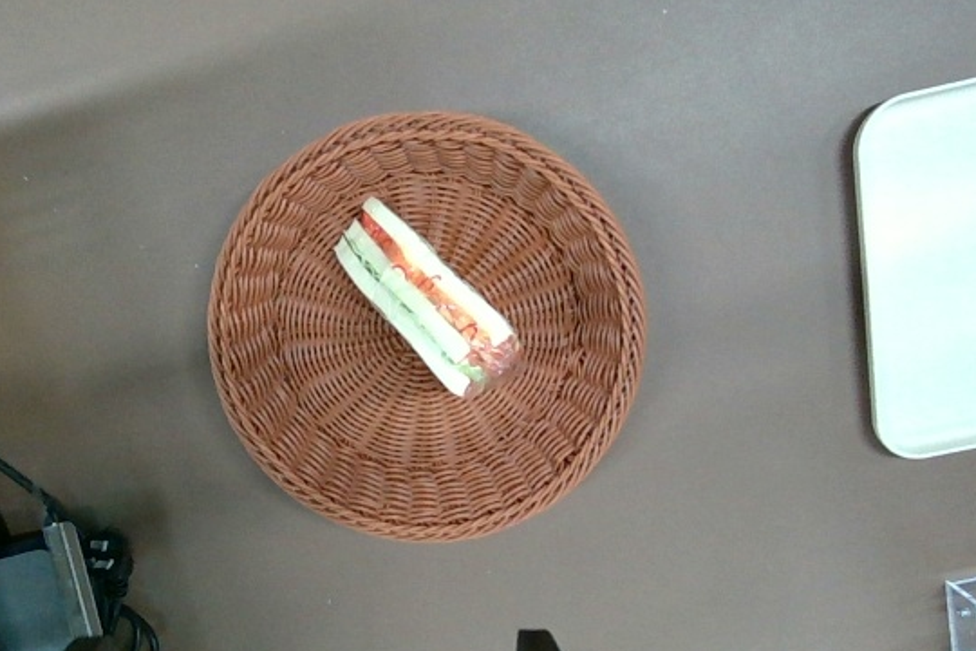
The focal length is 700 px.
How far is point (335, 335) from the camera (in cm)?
51.3
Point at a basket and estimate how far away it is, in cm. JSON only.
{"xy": [333, 404], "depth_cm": 52.6}
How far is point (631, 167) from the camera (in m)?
0.496
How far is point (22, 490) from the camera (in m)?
0.564
